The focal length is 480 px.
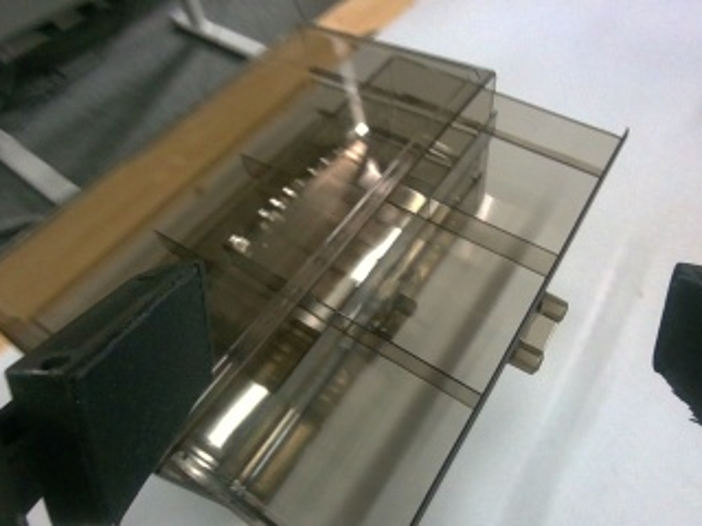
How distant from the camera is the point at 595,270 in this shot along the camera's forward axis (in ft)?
0.938

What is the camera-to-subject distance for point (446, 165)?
0.821ft

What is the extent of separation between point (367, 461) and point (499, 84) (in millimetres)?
325

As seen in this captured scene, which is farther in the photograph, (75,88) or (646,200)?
(75,88)

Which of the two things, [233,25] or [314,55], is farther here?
[233,25]

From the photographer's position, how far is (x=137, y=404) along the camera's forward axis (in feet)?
0.234

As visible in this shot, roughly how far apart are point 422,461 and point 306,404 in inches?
2.59

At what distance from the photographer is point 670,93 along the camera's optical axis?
0.369 m

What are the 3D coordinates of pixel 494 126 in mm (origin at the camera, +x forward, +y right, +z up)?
(257, 80, 76)

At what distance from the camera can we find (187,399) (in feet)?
0.279

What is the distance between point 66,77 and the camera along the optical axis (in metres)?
1.738

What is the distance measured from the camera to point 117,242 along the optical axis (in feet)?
0.872

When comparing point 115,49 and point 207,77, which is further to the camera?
point 115,49

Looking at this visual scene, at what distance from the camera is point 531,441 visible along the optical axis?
23.5 centimetres

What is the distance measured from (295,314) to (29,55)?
2.146 metres

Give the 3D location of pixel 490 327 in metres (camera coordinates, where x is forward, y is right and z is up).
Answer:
(0.275, 0.082, -0.038)

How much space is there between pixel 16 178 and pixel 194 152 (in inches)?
60.78
